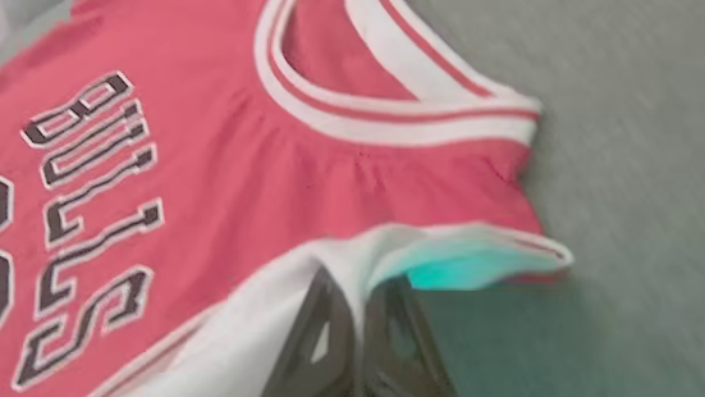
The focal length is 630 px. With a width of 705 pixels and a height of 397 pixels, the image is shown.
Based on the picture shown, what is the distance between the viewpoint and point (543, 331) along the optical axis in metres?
0.18

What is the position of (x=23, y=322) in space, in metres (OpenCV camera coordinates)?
(-0.136, 0.051, 0.258)

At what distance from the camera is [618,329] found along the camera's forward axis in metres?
0.17

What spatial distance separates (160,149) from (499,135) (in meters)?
0.15

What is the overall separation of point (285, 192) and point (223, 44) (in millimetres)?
102

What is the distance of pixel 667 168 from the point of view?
18.4 centimetres

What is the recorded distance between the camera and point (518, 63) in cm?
22.2

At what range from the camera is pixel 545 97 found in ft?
0.69

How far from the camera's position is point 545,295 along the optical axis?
0.600ft

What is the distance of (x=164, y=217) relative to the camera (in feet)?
0.83

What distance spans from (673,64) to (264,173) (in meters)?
0.14

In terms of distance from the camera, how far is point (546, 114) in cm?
20.8

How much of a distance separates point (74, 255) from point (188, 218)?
5.9 centimetres

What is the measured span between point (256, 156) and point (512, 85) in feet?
0.32

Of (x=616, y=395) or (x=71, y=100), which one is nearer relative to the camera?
(x=616, y=395)

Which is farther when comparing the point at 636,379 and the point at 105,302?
the point at 105,302

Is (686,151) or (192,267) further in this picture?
(192,267)

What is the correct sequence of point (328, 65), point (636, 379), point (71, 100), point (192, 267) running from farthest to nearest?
1. point (71, 100)
2. point (328, 65)
3. point (192, 267)
4. point (636, 379)

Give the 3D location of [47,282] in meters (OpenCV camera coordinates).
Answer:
(-0.128, 0.035, 0.262)

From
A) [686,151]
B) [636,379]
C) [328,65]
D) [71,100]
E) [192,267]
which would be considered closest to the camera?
[636,379]

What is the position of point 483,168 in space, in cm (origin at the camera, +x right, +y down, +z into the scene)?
(4.2, -1.0, 20.3)

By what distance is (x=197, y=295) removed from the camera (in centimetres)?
22.2
